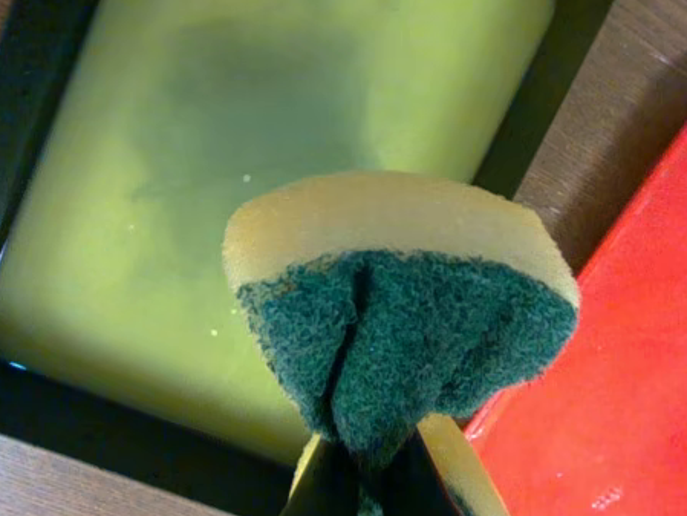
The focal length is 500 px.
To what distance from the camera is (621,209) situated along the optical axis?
23.4 cm

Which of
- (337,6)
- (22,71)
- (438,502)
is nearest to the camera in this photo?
(438,502)

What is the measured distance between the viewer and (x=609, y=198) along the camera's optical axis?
0.764 ft

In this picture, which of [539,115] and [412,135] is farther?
[412,135]

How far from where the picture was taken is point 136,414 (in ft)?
0.774

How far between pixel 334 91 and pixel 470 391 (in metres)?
0.170

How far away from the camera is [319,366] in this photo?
7.2 centimetres

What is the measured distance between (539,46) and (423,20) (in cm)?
5.4

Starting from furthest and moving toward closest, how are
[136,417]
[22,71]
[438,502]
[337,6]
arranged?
1. [136,417]
2. [337,6]
3. [22,71]
4. [438,502]

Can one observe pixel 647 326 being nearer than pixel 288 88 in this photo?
No

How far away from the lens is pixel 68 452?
202 mm

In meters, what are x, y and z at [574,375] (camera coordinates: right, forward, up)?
(0.118, 0.246, -0.060)

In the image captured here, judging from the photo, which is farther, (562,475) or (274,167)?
(562,475)

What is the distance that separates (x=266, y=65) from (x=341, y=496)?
0.191 meters

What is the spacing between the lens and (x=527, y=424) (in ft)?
0.819

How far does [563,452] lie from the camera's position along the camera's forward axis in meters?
0.253

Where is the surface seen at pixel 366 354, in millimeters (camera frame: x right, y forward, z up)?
(3, 69, -13)

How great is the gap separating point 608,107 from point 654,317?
10.8 cm

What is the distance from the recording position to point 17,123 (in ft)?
0.641

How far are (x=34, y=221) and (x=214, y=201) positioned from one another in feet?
0.249

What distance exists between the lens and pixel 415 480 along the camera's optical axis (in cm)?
6.5

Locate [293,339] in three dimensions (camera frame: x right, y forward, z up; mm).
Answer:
(-7, 68, -11)

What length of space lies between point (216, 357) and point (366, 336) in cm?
18.1
